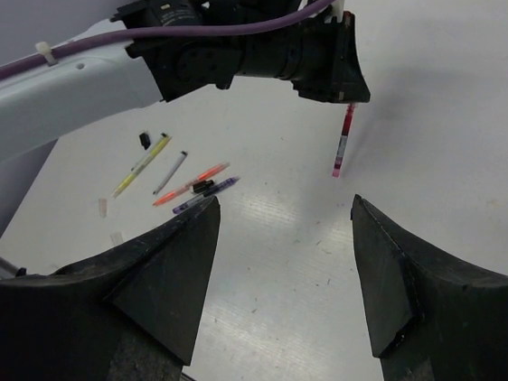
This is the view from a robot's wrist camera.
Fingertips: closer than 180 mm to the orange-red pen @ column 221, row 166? Nope.
